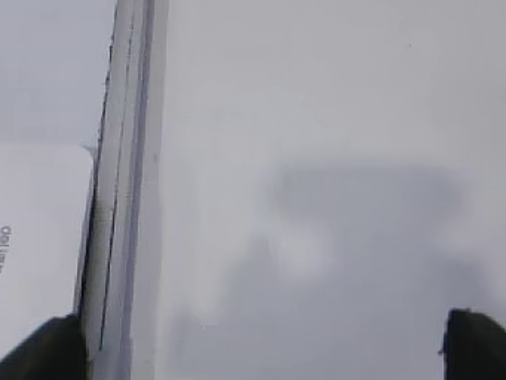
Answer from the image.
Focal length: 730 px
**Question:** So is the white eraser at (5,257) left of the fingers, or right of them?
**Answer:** left

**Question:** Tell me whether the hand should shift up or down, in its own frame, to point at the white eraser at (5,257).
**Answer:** down

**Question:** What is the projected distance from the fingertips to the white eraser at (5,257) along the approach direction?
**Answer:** 16.6 cm

